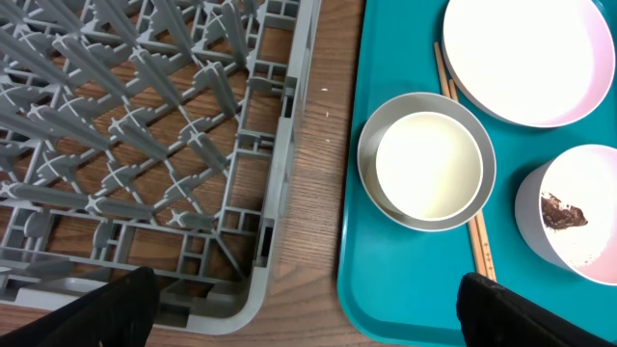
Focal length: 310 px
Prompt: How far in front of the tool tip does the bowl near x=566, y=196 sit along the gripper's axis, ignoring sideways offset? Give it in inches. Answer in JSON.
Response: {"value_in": 7.5}

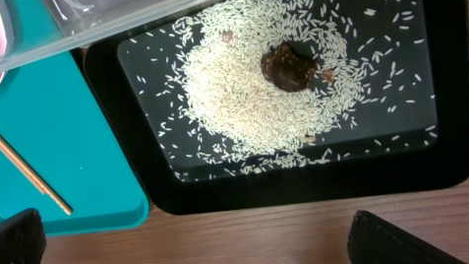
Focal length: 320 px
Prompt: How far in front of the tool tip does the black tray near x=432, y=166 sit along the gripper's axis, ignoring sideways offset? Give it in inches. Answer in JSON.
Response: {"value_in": 5.5}

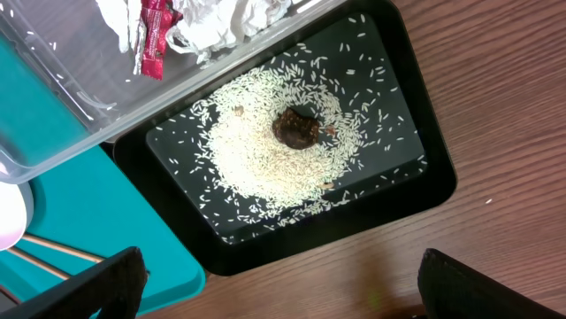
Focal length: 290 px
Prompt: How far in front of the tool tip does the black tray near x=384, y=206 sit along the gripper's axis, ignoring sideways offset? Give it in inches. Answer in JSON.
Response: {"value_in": 6.7}

